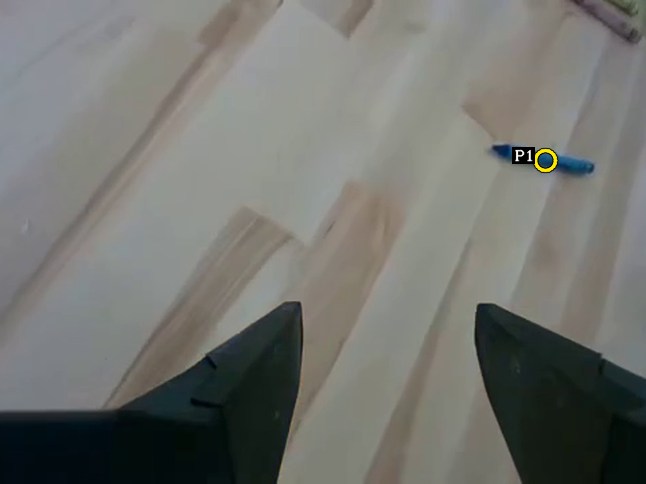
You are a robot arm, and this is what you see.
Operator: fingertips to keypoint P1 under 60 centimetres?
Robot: yes
